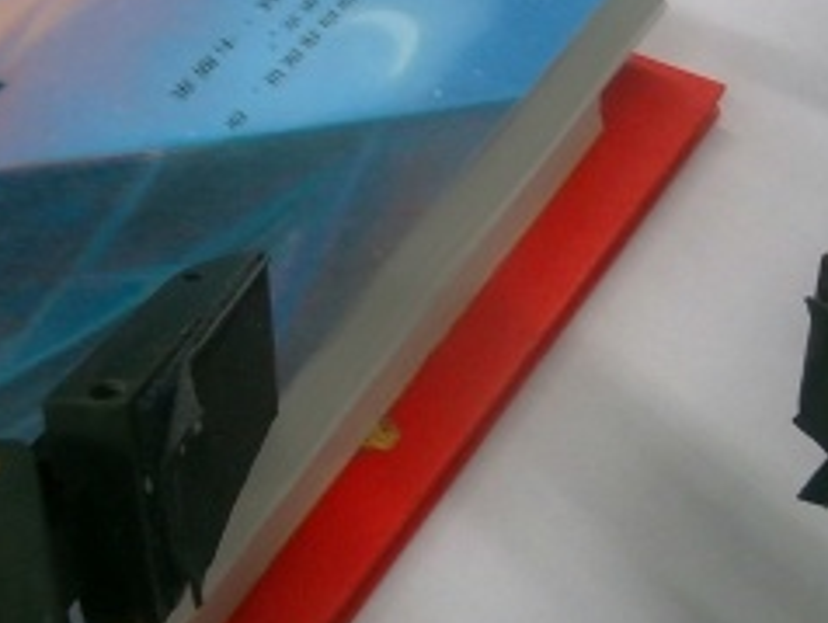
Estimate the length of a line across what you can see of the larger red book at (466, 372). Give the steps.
Actual size ≈ 1.7 cm
Opposite edges: (435, 349), (505, 401)
Size in pixels = √((505 − 435)² + (401 − 349)²) = 87 px
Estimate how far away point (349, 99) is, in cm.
14.2
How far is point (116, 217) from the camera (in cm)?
14.1
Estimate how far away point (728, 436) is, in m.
0.14
